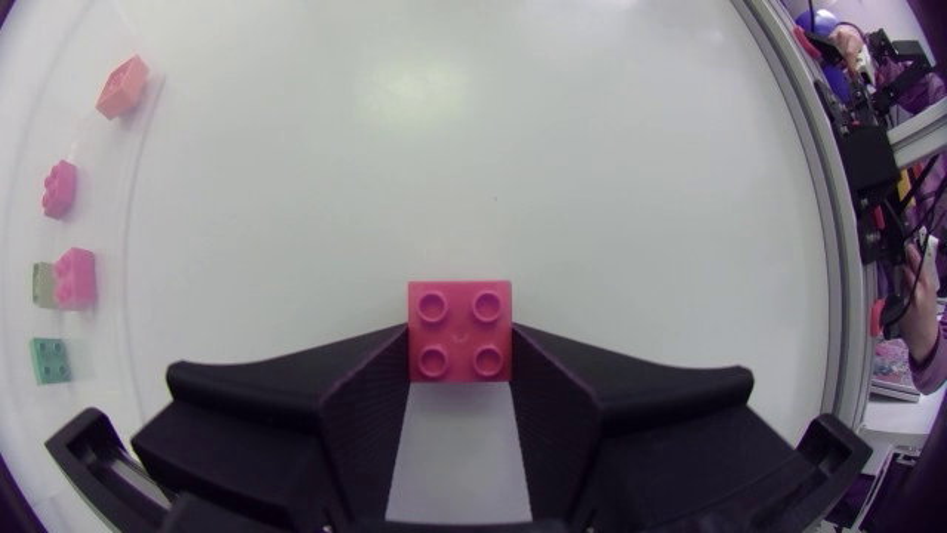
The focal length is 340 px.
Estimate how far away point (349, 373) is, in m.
0.054
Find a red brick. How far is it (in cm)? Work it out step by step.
Pixel: (460, 329)
Edges: (459, 282), (459, 381)
Size in pixels = 381 - 282 = 99 px
Actual size ~ 3.0 cm
Depth = focal length * actual size / size in pixels = 340 * 3.0 / 99 = 10.3 cm
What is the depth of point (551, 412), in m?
0.061
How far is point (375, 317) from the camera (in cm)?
12.3
